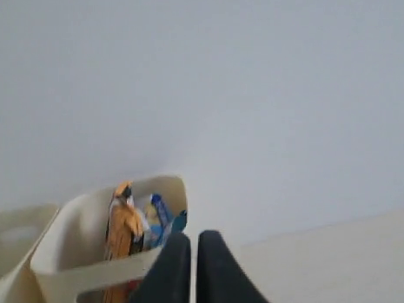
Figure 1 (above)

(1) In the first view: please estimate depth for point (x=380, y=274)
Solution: About 584 millimeters from the camera.
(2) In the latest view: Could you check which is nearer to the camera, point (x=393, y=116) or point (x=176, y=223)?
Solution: Going with point (x=176, y=223).
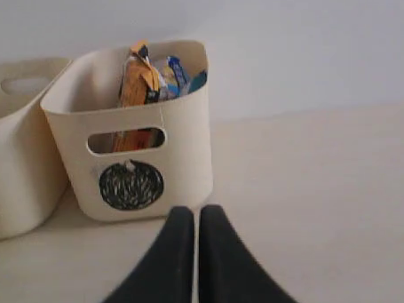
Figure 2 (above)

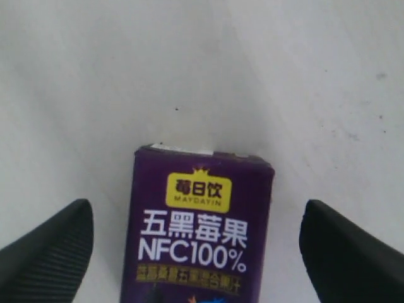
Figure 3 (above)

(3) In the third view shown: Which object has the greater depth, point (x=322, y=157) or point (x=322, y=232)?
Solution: Point (x=322, y=157) is further.
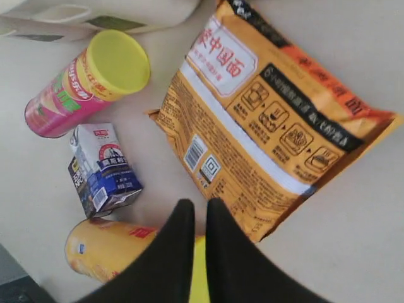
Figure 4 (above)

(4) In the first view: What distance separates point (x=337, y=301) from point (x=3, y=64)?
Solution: Straight line: 552 millimeters.
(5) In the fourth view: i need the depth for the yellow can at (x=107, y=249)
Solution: I'd estimate 319 millimeters.
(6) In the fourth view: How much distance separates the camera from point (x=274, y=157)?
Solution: That's 196 millimeters.
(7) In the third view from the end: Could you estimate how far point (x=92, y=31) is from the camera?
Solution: 624 millimeters or so.
